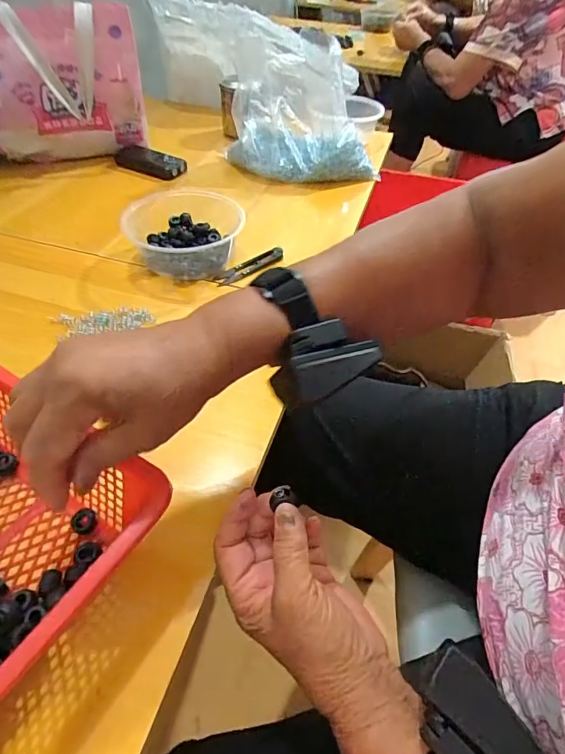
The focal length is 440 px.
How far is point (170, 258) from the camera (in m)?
0.514
